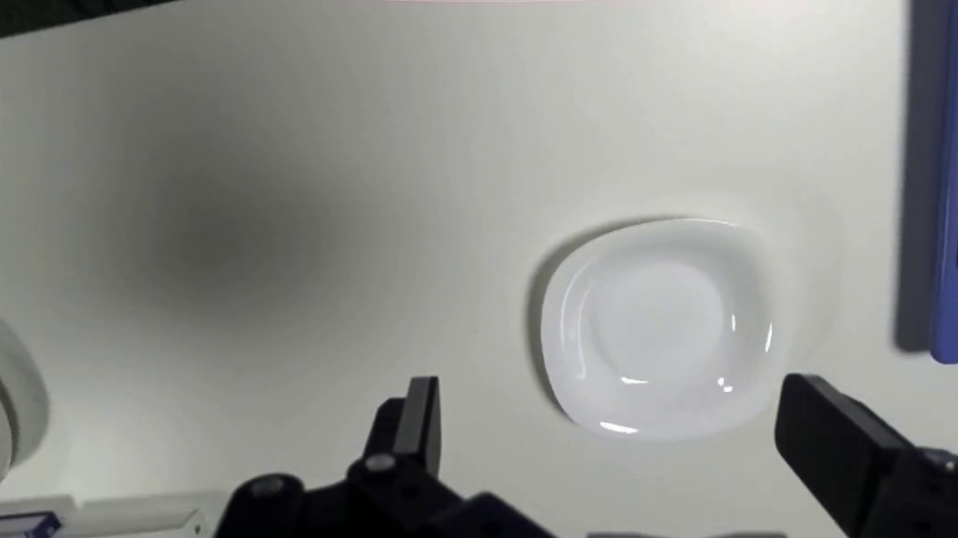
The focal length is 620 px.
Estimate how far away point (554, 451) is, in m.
0.65
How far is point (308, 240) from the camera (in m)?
0.57
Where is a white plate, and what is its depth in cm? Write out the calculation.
Location: (666, 325)
Endpoints: (541, 329), (796, 329)
Size in the image = 796 − 541 = 255 px
Actual size ≈ 23.5 cm
Distance from the camera = focal length × actual size / size in the image = 620 × 23.5 / 255 = 57.1 cm
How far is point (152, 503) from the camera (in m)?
0.72
